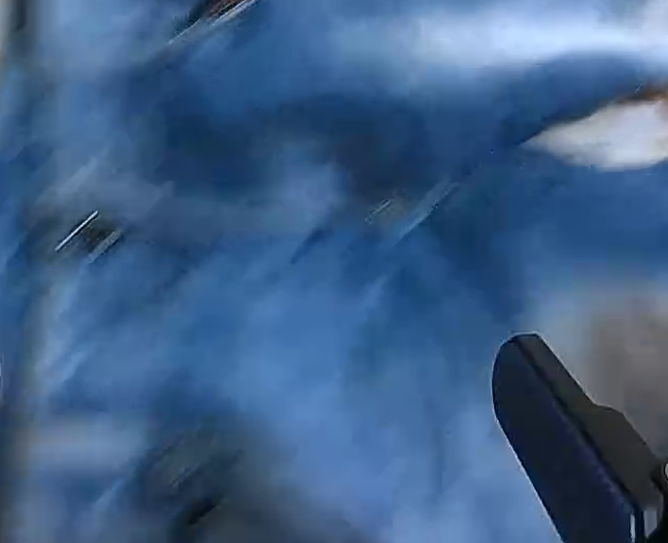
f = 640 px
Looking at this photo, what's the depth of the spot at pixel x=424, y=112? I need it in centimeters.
27.0 cm
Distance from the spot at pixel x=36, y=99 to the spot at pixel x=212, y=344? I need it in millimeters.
128 mm
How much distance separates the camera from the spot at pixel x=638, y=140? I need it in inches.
13.5 in
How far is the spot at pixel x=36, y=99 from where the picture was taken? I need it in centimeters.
23.2 cm
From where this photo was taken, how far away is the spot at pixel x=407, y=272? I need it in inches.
9.2 in
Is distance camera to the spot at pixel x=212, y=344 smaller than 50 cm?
yep
